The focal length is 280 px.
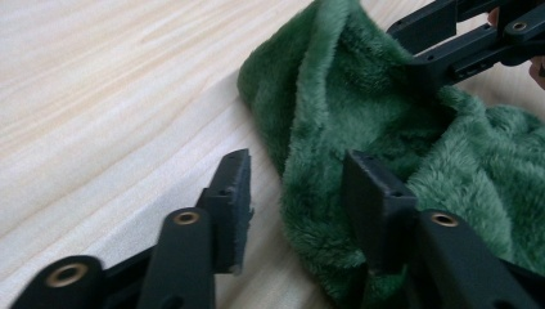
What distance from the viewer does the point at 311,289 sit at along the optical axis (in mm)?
124

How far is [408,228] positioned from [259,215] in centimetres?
7.6

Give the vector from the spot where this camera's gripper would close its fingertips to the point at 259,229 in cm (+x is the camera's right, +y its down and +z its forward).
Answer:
(-1.6, 2.8, 1.8)

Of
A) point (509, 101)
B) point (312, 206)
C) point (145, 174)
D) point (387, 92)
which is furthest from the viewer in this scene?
point (509, 101)

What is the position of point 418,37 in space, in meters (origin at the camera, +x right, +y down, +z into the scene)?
(0.088, -0.071, 0.168)

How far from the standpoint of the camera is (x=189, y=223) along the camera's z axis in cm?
6.8

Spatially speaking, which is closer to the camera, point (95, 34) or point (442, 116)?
point (442, 116)

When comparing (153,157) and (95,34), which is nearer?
(153,157)

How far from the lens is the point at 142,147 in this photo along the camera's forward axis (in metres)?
0.14

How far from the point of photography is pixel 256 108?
0.493ft

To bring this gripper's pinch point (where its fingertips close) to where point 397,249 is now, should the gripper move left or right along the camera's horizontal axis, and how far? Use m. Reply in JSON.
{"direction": "right", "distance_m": 0.024}

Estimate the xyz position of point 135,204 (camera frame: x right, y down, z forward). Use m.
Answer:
(-0.061, 0.022, 0.125)

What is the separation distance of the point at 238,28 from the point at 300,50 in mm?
84

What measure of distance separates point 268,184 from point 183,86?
77 millimetres

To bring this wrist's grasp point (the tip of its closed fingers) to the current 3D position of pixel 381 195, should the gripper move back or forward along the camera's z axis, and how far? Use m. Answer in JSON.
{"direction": "back", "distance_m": 0.040}

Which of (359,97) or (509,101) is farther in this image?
(509,101)

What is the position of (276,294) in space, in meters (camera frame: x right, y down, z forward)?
(0.002, 0.060, 0.120)

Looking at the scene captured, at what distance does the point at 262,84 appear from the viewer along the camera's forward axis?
14.8 cm

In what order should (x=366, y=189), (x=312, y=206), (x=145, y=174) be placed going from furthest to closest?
(x=145, y=174) > (x=312, y=206) > (x=366, y=189)

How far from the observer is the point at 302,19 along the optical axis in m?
0.13

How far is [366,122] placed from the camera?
0.507 ft

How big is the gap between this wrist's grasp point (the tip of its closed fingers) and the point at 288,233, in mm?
26

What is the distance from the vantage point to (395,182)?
3.06 inches

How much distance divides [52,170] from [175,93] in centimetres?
7.0

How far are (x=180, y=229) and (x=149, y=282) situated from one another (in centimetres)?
1.6

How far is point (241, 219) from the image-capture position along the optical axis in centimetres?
8.3

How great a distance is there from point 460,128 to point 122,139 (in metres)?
0.15
